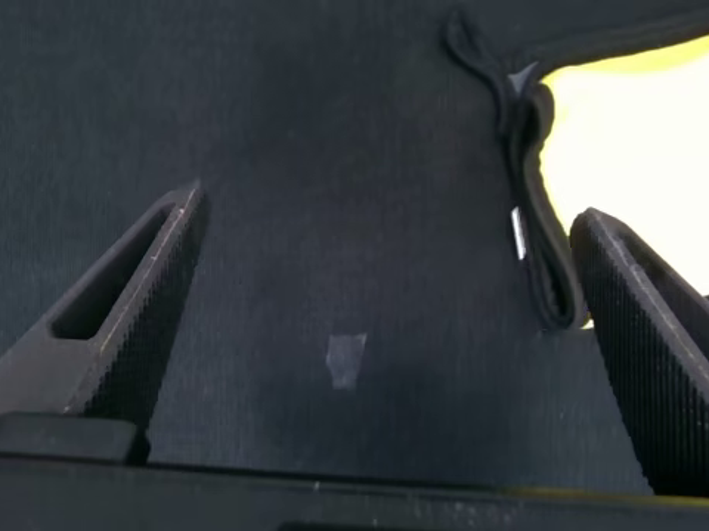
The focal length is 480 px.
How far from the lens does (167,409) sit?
0.210 meters

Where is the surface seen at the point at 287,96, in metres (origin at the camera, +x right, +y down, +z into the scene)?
(-0.033, -0.082, 0.229)

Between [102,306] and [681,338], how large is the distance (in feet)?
0.357

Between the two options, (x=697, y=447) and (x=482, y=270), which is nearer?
(x=697, y=447)

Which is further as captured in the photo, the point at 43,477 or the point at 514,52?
the point at 514,52

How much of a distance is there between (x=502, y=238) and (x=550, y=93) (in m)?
0.079

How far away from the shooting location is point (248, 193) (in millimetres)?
223

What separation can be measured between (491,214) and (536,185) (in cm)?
2.7

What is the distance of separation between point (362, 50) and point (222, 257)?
0.126 m

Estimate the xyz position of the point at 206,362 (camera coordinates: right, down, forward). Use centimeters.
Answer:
(-6.8, 4.4, 21.5)

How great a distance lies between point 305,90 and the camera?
232 millimetres

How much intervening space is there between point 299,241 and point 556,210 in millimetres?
135

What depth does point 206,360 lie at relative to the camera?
21.5 centimetres

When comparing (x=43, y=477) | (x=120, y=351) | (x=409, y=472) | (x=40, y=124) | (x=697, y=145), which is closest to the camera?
(x=43, y=477)

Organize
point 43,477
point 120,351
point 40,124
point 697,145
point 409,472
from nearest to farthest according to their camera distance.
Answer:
point 43,477 < point 120,351 < point 40,124 < point 409,472 < point 697,145

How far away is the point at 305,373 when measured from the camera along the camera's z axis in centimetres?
22.6

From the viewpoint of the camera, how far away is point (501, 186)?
255mm

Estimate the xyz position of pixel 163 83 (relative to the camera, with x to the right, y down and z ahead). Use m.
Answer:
(-0.087, -0.083, 0.212)

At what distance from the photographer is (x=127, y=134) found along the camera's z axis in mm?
209

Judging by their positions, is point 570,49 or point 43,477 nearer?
point 43,477

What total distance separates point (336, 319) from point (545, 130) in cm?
14.4

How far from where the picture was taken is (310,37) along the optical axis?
23.4 centimetres

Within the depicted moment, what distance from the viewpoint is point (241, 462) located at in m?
0.217
